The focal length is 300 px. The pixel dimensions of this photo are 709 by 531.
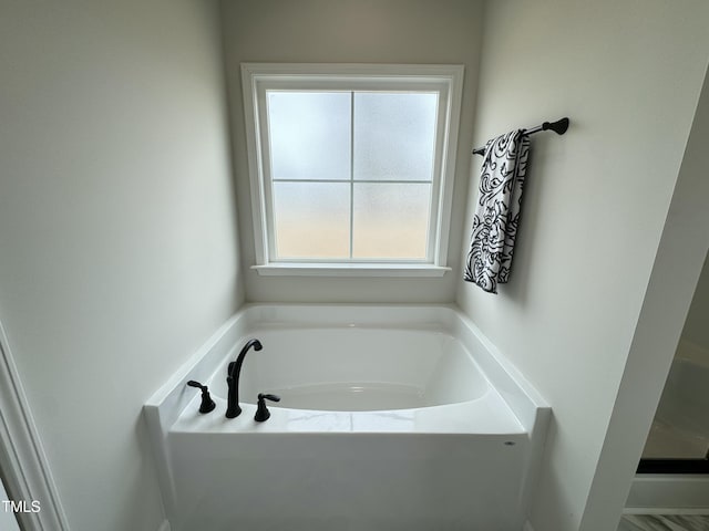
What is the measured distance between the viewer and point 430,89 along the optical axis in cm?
170

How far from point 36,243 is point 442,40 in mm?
1880

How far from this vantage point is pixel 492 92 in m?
1.46

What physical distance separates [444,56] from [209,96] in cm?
124

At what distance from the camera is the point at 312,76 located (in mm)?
1634

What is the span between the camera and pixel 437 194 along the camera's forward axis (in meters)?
1.84

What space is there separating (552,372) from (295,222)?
1.55 metres

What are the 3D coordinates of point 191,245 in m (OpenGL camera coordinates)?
(-0.72, 0.09, -1.31)

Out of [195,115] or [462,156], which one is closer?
[195,115]

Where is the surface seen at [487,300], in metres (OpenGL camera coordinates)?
(0.68, -0.18, -1.51)

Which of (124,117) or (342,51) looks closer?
(124,117)

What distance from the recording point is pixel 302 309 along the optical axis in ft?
6.41

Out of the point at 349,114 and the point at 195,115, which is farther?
the point at 349,114

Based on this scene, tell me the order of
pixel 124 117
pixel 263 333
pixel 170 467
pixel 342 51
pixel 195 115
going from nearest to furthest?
pixel 124 117 < pixel 170 467 < pixel 195 115 < pixel 342 51 < pixel 263 333

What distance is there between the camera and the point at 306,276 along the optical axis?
194cm

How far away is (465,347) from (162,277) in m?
1.53

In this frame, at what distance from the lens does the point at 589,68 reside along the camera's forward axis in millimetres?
845

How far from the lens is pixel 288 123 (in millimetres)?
1771

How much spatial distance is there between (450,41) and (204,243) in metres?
1.65

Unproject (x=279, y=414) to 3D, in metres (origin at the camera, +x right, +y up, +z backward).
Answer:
(-0.30, -0.59, -1.17)

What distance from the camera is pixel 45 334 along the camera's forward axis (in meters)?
0.70

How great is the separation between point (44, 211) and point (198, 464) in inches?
38.3

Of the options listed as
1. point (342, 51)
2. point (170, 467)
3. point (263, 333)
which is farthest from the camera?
point (263, 333)
